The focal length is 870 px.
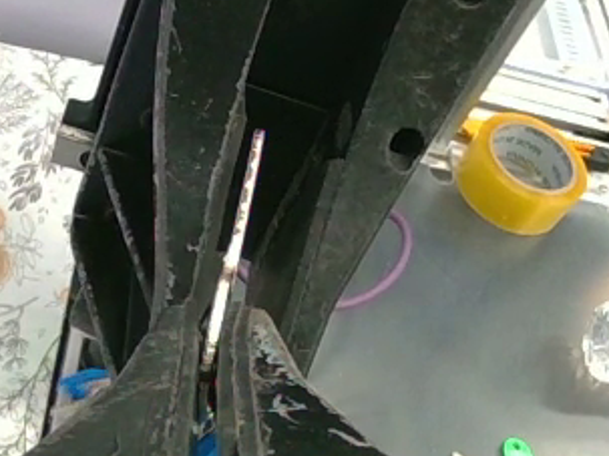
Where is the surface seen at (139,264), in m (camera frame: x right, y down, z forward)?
(-0.034, 0.007, 0.173)

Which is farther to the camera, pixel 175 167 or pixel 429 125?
pixel 429 125

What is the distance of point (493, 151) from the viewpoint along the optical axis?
77.7 centimetres

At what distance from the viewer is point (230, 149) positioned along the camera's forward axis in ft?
0.54

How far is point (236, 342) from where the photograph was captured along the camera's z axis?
12.1 cm

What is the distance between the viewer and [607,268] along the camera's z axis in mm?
799

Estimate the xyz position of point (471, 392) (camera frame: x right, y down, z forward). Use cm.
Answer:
(12.4, 12.5, 66.8)

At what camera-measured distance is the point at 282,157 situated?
196mm

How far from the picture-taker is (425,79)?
175mm

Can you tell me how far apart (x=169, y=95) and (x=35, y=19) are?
0.65m

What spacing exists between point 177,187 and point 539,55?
34.32 inches

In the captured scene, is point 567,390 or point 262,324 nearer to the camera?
point 262,324

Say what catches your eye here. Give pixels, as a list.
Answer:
- thin metal strip (238, 238)

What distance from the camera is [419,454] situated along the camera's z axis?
621 mm

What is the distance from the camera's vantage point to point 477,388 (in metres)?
0.67

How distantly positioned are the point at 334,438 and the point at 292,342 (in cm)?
10.6

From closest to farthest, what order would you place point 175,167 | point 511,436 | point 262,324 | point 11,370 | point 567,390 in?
1. point 262,324
2. point 175,167
3. point 11,370
4. point 511,436
5. point 567,390

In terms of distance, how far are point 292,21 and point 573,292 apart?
0.63 m
